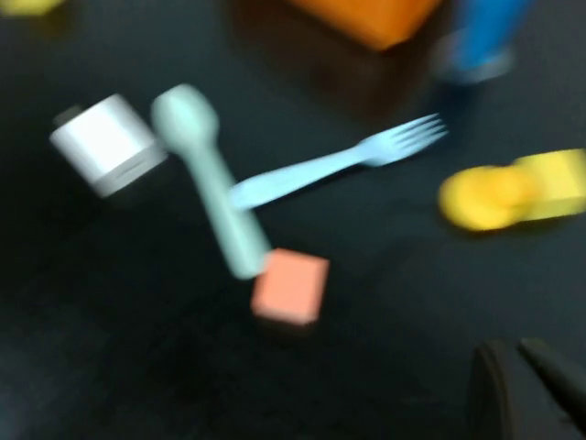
From where this photo was taken, how far away is the spoon at (209, 178)?
Answer: 0.422 meters
From where this photo was taken, how far away is the fork at (339, 164)?
Answer: 0.427 meters
From where this photo was taken, how far away is pixel (242, 357)?
Answer: 0.379 meters
From where this photo was taken, how far away is pixel (107, 275)?
Answer: 0.396 meters
From where this photo was taken, how far away is pixel (194, 202)?
Answer: 0.417 meters
From where this photo was taken, how far away is pixel (246, 375)?
Answer: 0.375 meters
how far away is pixel (459, 165) from the camera in this shot
Answer: 0.435 meters
